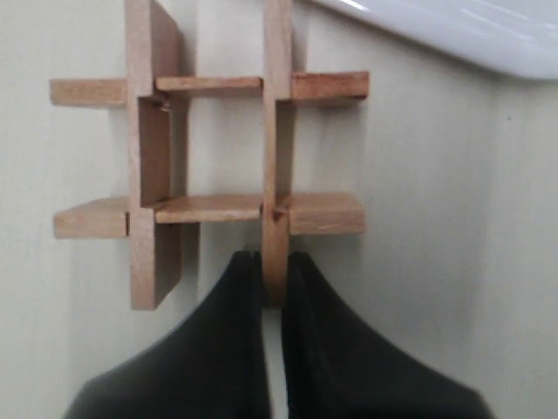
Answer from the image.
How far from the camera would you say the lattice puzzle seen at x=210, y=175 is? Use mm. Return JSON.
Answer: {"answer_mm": 127}
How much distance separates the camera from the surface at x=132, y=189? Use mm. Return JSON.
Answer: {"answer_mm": 103}
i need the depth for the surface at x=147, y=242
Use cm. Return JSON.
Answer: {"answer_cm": 10.3}
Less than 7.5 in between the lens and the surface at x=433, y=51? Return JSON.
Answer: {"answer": true}
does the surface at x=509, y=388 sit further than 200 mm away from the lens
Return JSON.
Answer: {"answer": false}
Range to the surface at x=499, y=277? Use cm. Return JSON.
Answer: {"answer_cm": 11.9}
